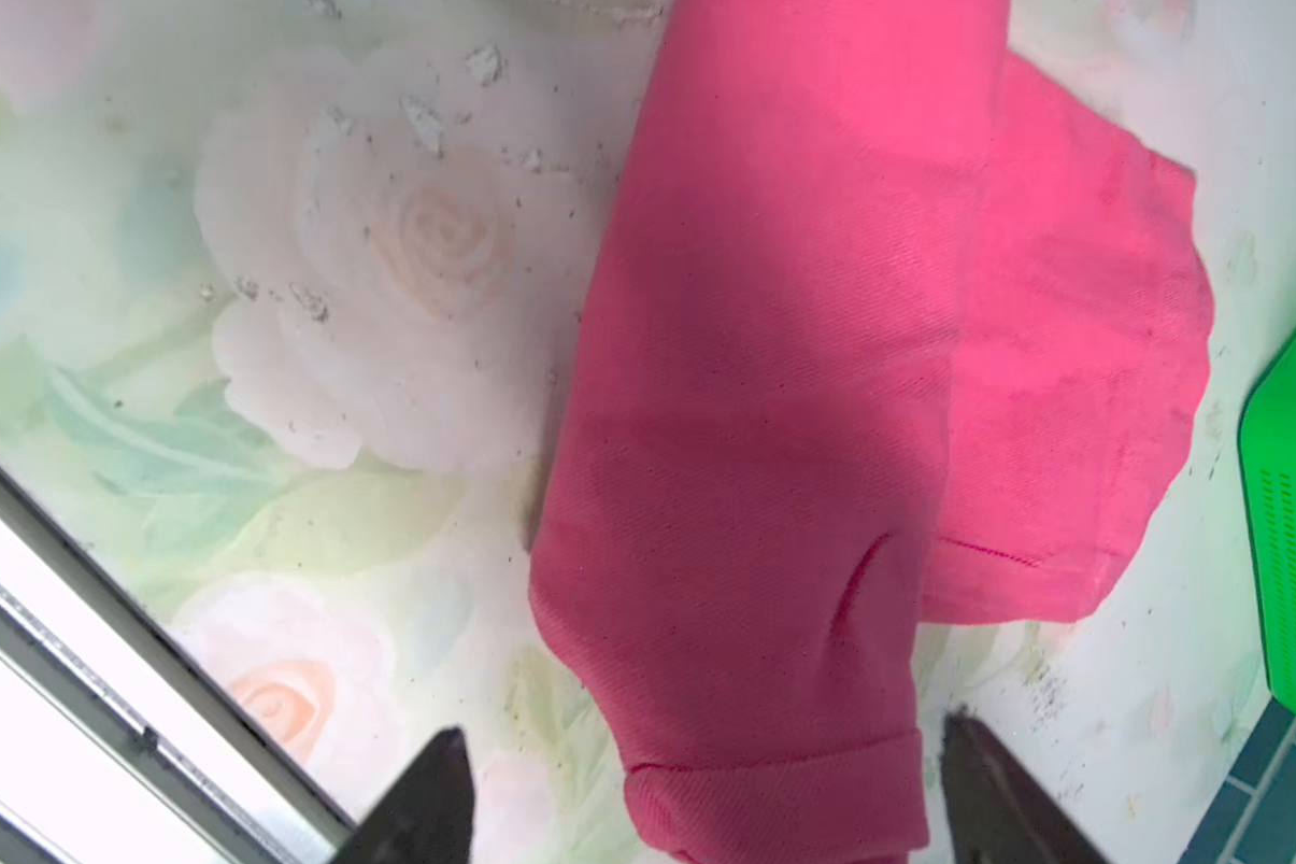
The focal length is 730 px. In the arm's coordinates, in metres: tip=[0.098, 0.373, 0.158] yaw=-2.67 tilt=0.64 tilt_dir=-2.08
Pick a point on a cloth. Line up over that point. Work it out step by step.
Cloth: pixel (763, 435)
Where the gripper would land: (434, 453)
Offset right in the image ≈ 0.077 m
Offset up in the image ≈ 0.010 m
Image right, in the arm's axes = (cos(yaw), sin(yaw)) = (cos(-2.67), sin(-2.67)) = (-0.891, -0.454)
Image up, in the arm's axes = (-sin(yaw), cos(yaw)) = (0.454, -0.891)
Move = offset right × image right + offset up × image up = 0.077 × (-0.891, -0.454) + 0.010 × (0.454, -0.891) = (-0.064, -0.044) m
New position = tip + move = (0.098, 0.373) + (-0.064, -0.044) = (0.034, 0.329) m
Distance to move = √((-0.064)² + (-0.044)²) = 0.078 m
Lined up before the move (within 0.02 m)? 0.078 ≥ 0.02, so no
